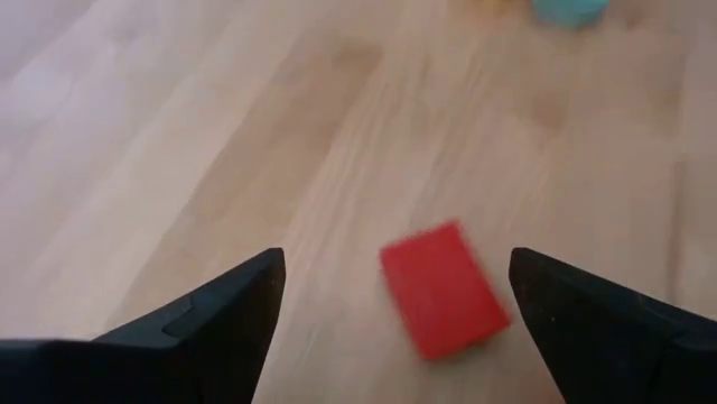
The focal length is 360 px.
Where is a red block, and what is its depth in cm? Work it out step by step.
Pixel: (454, 315)
Edges: (414, 236), (468, 345)
Apparent size = sqrt((468 - 414)^2 + (345 - 236)^2) = 122 px
True size ≈ 3.8 cm
Distance = focal length * true size / apparent size = 360 * 3.8 / 122 = 11.2 cm
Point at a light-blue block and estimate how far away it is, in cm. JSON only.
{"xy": [574, 16], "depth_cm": 18.2}
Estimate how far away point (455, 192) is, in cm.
15.3
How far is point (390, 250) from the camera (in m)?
0.124
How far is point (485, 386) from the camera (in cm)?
12.0
